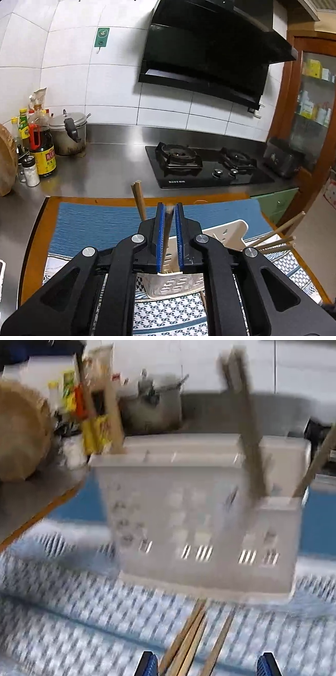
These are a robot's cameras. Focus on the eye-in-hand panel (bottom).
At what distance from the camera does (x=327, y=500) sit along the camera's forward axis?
43.0 centimetres

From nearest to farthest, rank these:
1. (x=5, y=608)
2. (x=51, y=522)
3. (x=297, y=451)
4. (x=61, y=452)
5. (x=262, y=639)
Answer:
(x=262, y=639), (x=297, y=451), (x=5, y=608), (x=51, y=522), (x=61, y=452)

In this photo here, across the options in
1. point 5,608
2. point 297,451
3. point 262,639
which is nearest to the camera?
point 262,639

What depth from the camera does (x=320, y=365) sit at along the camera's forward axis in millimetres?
877

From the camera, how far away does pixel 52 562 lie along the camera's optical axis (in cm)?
40.0

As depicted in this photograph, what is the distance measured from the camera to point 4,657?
0.268m

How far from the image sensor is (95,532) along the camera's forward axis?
458 millimetres

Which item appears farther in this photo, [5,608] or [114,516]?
[5,608]

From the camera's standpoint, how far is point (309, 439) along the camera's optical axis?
2.516ft

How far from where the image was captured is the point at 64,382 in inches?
35.79

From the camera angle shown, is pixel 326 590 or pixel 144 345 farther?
pixel 144 345

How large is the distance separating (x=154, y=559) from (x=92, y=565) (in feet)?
0.349

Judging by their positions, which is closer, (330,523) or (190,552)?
(190,552)

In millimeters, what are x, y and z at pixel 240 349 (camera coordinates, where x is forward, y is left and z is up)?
(962, -223, 556)

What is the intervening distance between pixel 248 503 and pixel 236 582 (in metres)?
0.087

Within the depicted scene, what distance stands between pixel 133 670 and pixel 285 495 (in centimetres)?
21.4

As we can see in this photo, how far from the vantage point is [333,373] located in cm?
86.8

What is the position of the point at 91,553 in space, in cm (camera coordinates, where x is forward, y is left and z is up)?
(40.7, 10.1, -5.6)

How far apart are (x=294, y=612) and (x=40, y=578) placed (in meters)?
0.300

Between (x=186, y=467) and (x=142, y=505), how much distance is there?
0.060 metres

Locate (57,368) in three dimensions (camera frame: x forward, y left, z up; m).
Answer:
(0.952, 0.375, 0.486)

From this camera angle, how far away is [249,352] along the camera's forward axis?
0.957 meters

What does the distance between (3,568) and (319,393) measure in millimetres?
1008
